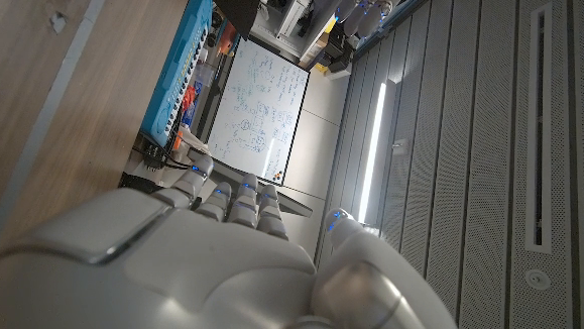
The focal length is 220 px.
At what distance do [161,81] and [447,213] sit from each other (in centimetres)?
158.3

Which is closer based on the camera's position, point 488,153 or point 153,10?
point 153,10

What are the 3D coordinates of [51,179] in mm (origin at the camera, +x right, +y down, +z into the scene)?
(-255, 14, 228)

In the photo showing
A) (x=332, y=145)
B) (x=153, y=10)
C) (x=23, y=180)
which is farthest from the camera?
(x=332, y=145)

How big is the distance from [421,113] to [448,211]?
74.3cm

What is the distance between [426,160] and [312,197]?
4.008 ft

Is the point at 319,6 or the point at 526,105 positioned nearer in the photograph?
the point at 526,105

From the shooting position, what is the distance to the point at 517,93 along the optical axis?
1.240 meters

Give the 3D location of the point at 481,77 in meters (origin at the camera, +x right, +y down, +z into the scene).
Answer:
(1.172, -0.498, 1.435)

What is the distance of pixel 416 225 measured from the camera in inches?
60.66

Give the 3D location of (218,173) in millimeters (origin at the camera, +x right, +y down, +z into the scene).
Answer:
(-192, 21, 573)

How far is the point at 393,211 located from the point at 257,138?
1.290 m

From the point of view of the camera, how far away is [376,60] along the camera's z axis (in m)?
2.502

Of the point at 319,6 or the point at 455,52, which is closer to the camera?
the point at 455,52

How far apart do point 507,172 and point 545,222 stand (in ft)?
0.846

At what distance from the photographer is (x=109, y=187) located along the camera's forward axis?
38.3 cm

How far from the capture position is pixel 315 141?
2.562 m

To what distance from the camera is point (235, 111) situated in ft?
6.640

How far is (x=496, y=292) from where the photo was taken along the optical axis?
42.42 inches

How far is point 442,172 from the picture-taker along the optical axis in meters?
1.484

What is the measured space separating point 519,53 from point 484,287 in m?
1.172

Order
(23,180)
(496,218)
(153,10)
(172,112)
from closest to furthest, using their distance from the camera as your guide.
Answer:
(23,180) < (153,10) < (172,112) < (496,218)

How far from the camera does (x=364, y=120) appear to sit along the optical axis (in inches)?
93.32
